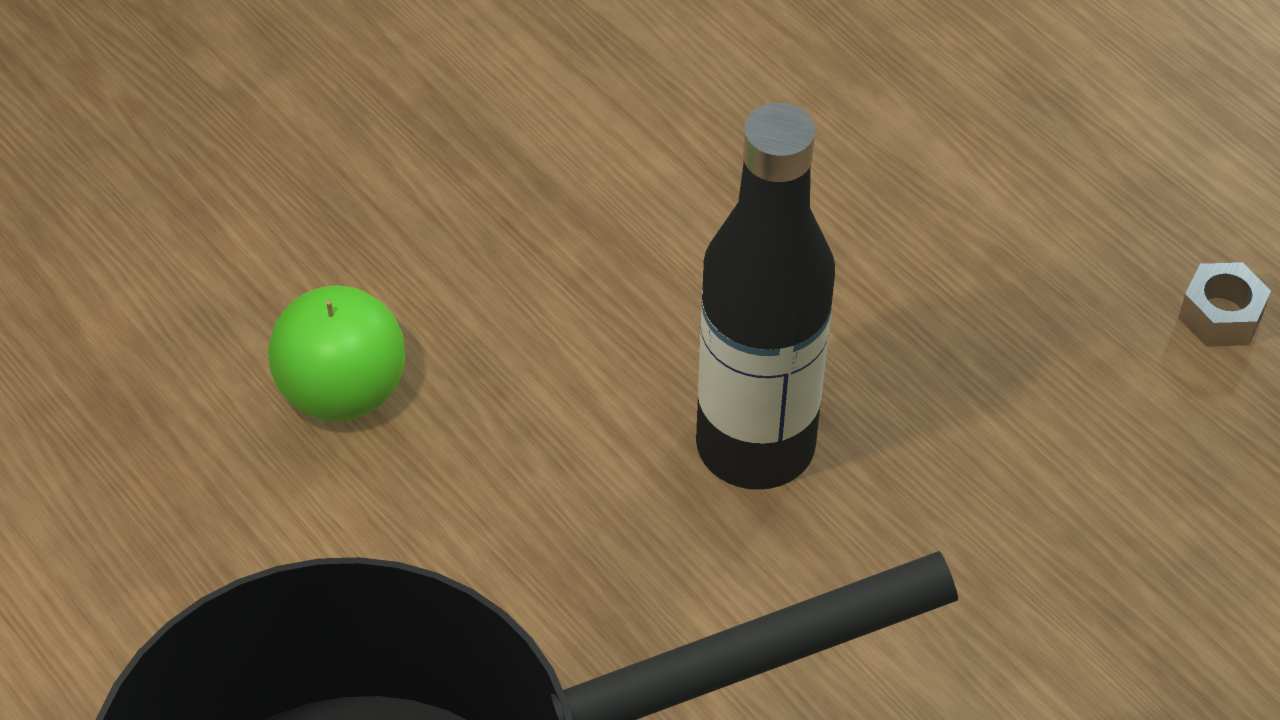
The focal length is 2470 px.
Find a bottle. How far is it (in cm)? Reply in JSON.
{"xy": [765, 313], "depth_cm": 110.4}
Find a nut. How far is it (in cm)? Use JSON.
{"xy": [1231, 289], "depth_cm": 128.1}
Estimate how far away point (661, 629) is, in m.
1.169
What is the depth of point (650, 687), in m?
1.014
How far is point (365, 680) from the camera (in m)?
1.131
